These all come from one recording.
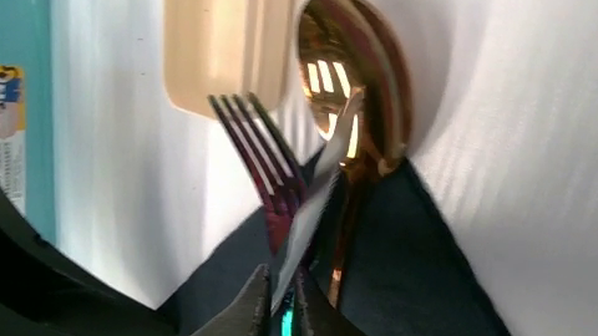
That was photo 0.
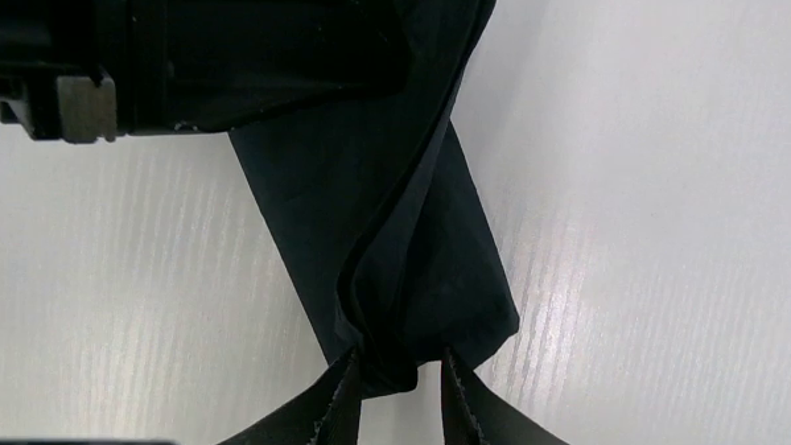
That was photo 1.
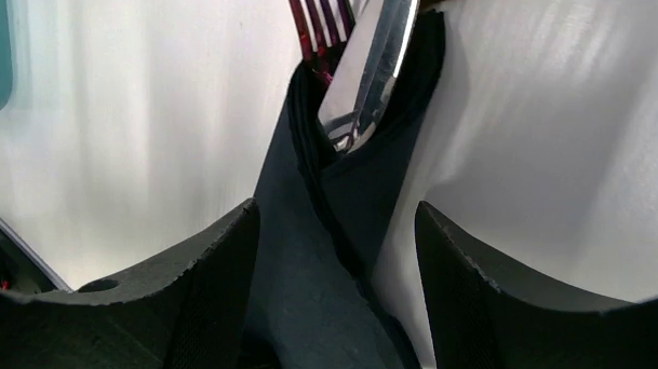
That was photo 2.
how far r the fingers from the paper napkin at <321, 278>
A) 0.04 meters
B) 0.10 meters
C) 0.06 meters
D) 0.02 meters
A
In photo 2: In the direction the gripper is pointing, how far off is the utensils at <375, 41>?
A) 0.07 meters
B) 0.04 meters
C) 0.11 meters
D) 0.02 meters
D
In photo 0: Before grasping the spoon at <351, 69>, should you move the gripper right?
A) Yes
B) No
A
